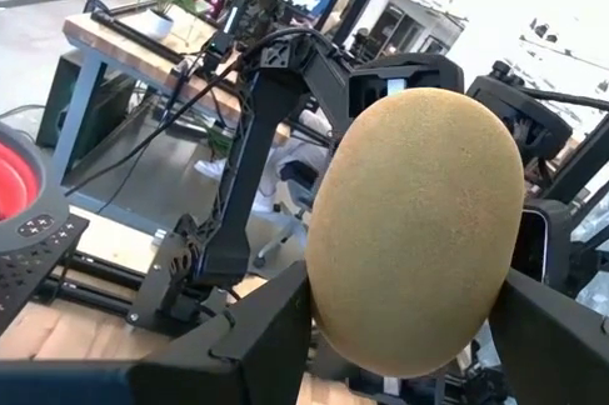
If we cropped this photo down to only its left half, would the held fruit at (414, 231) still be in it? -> no
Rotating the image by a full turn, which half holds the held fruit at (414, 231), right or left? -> right
